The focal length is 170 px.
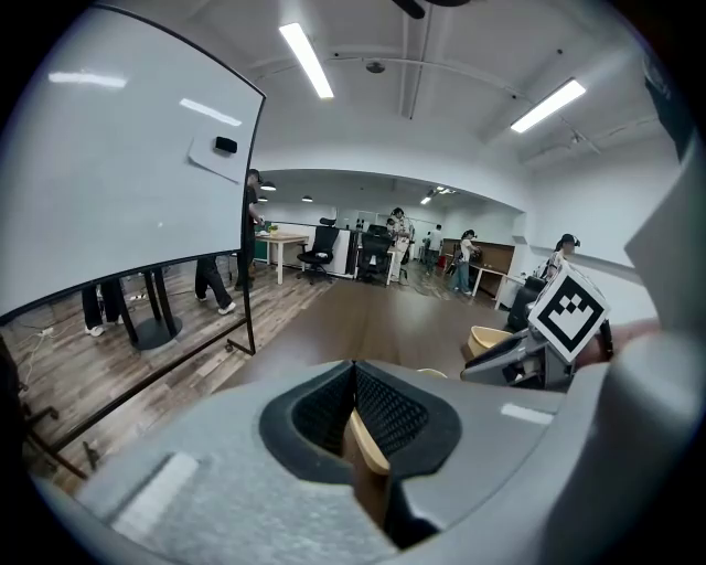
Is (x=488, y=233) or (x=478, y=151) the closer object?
(x=478, y=151)

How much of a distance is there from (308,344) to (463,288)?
4.444 meters

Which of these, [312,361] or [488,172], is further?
[488,172]

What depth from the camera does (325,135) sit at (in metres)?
2.578

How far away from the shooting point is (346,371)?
9.6cm

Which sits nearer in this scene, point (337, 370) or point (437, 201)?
point (337, 370)

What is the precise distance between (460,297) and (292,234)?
3.774 meters

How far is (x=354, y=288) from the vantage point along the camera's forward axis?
0.709m

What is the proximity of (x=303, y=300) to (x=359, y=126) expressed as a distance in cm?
327.0

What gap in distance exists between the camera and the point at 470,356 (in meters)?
0.338

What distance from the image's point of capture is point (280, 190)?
4.891m

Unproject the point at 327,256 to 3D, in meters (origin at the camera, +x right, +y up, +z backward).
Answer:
(-0.434, 0.439, -2.958)

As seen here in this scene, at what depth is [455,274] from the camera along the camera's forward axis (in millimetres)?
3809

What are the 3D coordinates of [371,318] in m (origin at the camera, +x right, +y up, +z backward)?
(0.059, -0.110, -0.478)

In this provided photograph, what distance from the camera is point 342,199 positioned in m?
4.876

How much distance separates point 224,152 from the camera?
20.25 inches

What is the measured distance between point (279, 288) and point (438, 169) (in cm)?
343.6

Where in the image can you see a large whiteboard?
[111,164]
